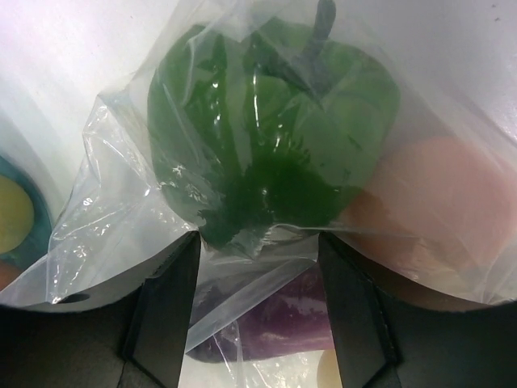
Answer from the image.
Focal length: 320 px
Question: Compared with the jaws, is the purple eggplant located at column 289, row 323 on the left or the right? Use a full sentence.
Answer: From the hand's current position, the purple eggplant located at column 289, row 323 is to the right.

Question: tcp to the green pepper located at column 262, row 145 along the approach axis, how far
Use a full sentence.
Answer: The fingertips would draw even with the green pepper located at column 262, row 145 after a forward move of 9 mm.

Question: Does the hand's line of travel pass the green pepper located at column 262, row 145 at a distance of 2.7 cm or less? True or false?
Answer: false

